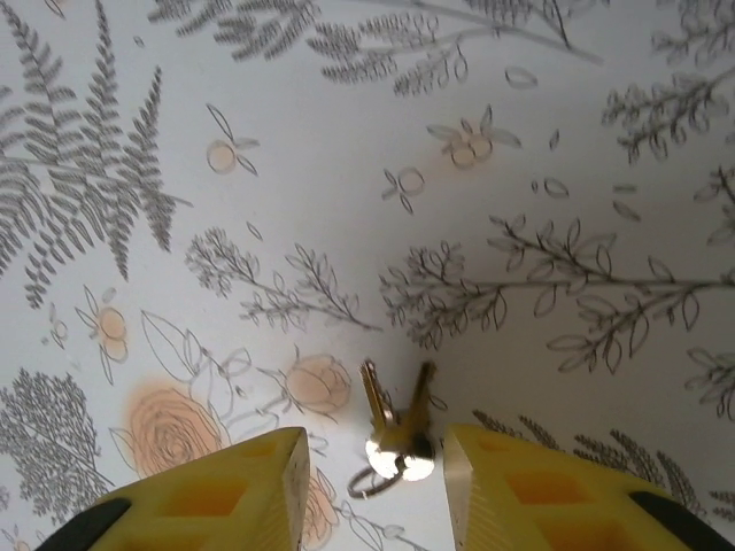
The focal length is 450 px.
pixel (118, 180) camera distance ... 131 millimeters
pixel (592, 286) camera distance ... 92 millimeters
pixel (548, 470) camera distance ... 72 millimeters
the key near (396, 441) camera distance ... 112 millimeters
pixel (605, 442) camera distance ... 96 millimeters
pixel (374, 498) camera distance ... 117 millimeters
